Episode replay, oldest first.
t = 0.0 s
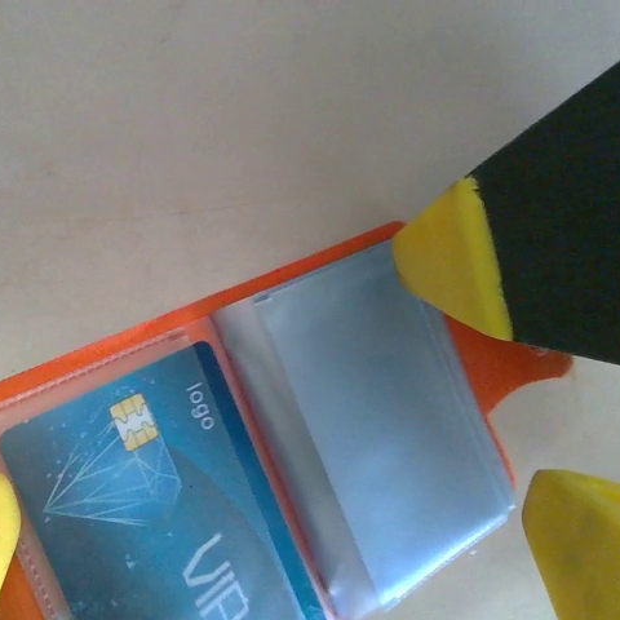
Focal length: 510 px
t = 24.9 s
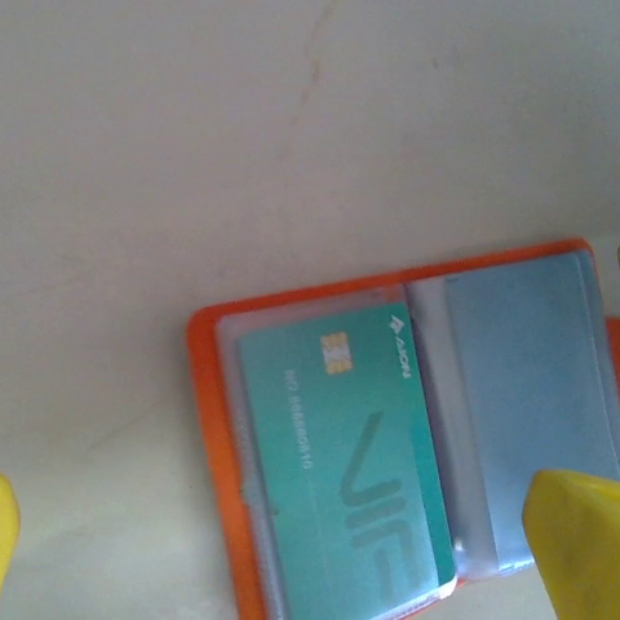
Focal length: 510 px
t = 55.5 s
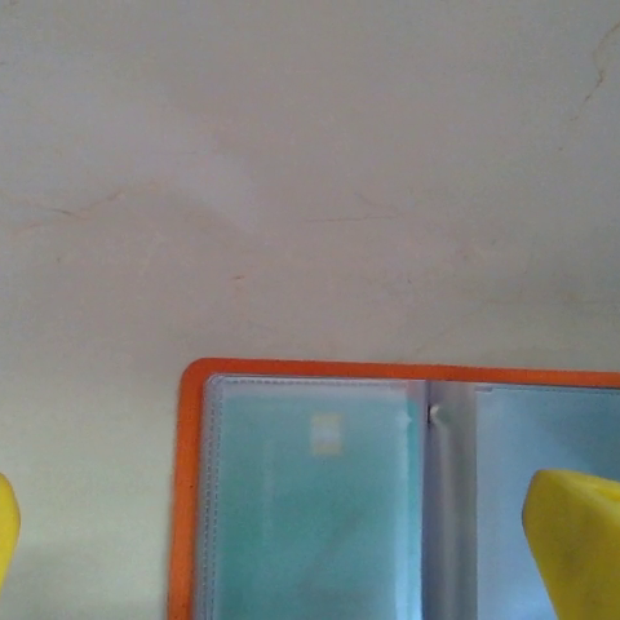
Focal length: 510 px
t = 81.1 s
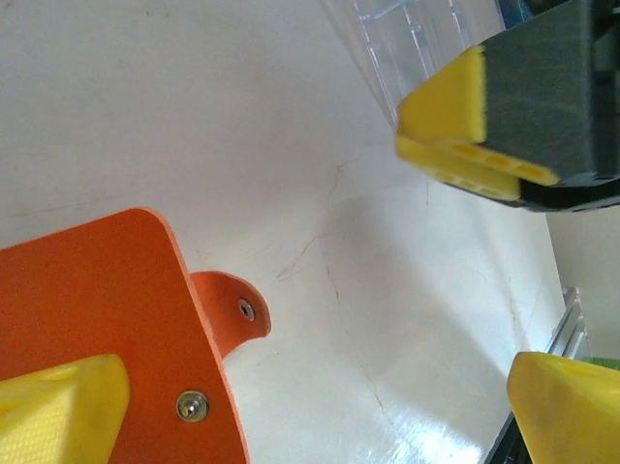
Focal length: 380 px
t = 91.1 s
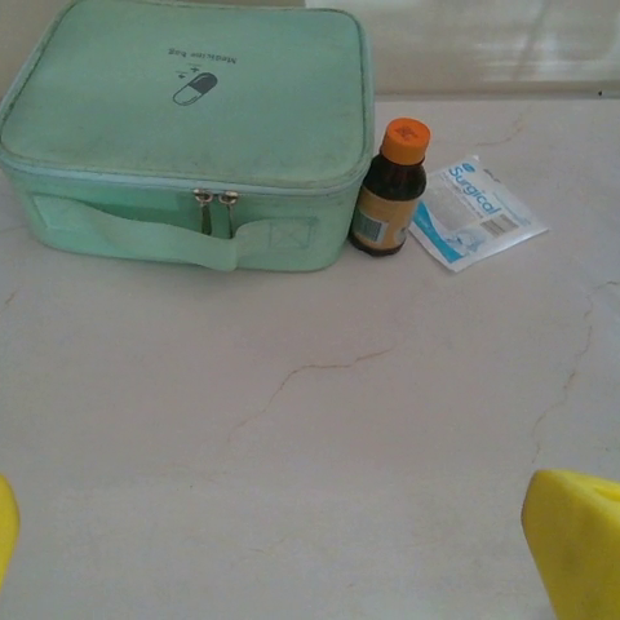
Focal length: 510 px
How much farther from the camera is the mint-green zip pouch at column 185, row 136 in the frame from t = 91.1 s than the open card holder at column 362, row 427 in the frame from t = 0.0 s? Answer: 0.191 m
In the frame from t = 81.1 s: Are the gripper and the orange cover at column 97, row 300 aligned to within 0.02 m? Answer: no
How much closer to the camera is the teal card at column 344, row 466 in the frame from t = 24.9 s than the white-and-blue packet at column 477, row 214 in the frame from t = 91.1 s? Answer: 0.273 m
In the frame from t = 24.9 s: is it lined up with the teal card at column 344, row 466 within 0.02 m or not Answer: no
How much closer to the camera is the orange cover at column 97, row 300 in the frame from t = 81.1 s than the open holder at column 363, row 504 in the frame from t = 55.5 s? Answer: 0.047 m
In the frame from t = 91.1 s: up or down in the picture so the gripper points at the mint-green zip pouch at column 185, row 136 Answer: up
